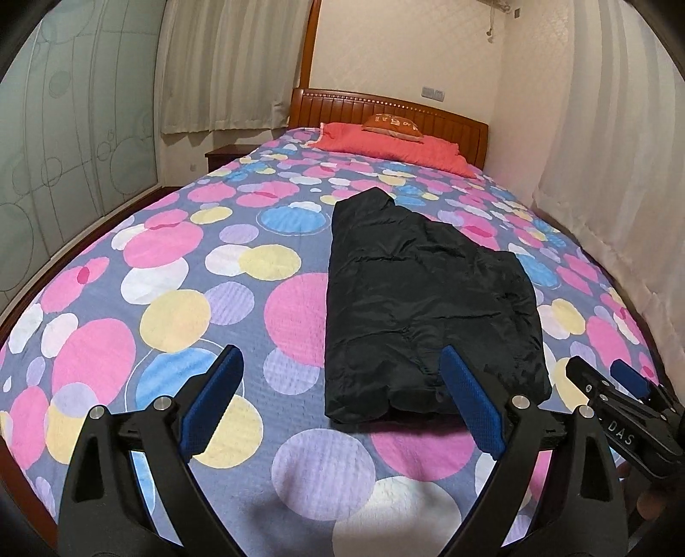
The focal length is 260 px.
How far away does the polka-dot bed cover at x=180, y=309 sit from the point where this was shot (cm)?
28.5
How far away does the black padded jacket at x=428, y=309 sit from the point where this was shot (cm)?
22.0
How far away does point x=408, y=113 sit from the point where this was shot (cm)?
149.3
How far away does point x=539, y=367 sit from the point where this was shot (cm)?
19.3
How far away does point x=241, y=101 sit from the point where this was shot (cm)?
148.7
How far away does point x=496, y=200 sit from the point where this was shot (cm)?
96.9
